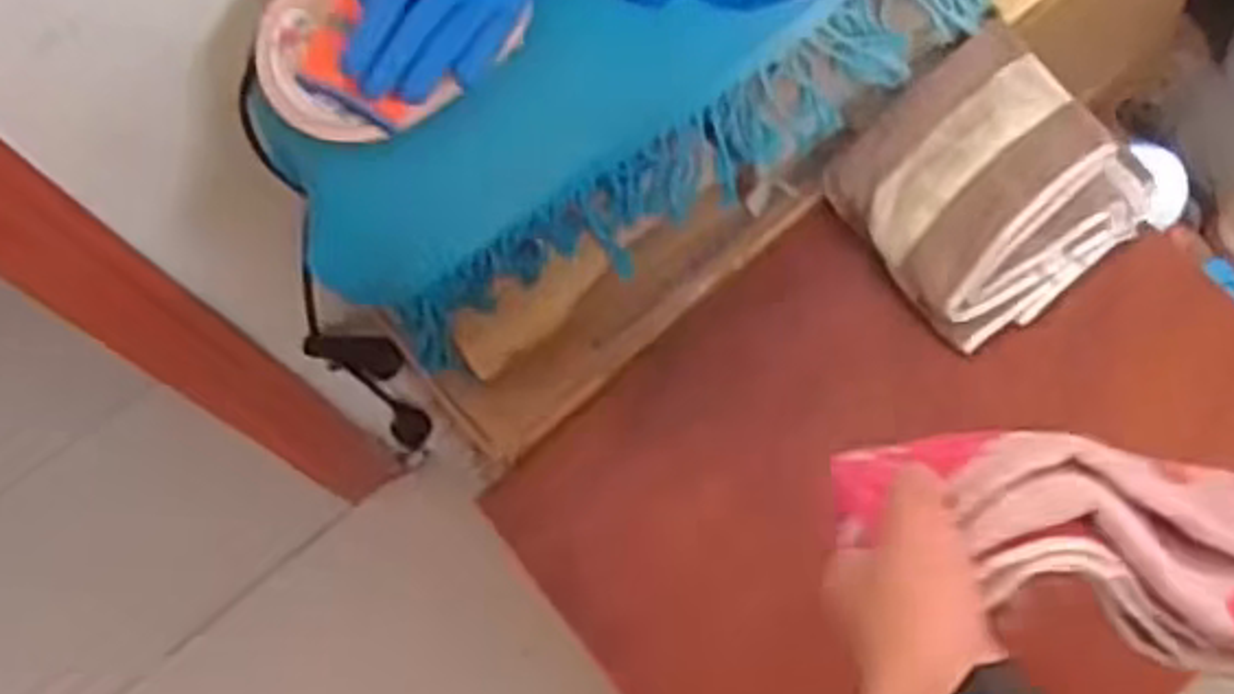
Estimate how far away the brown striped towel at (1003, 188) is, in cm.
94.1
